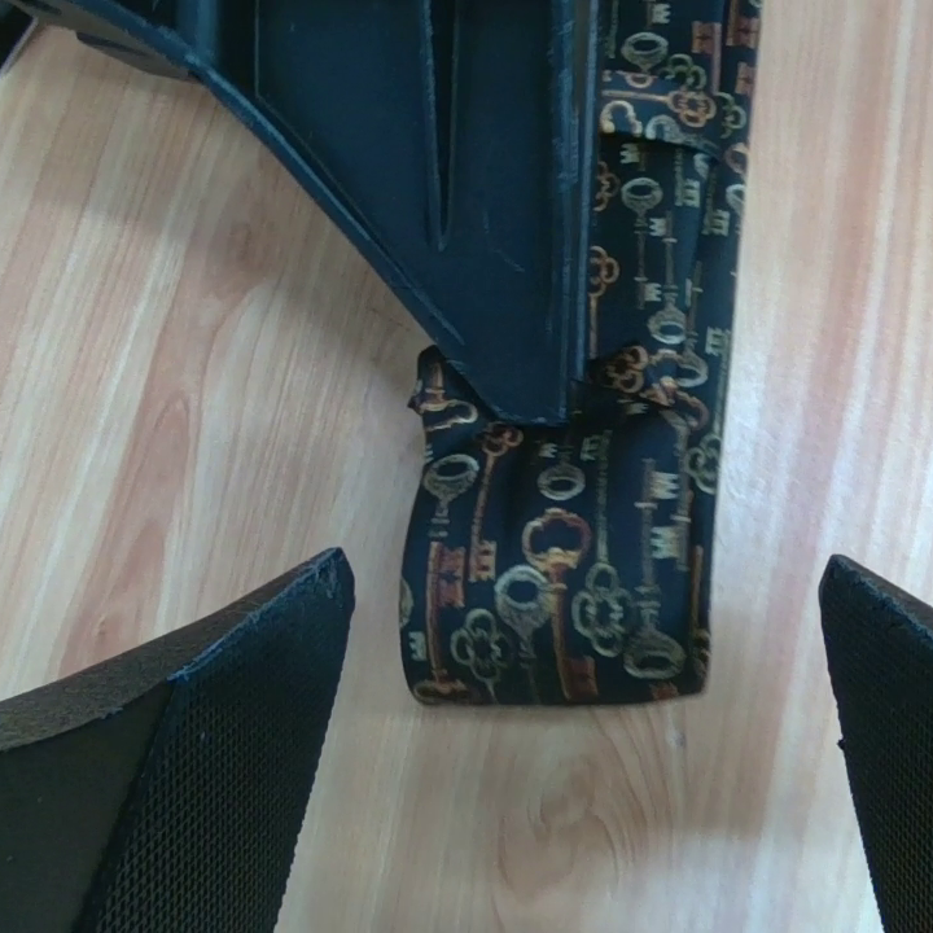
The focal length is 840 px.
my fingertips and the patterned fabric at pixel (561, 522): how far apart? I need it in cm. 1 centimeter
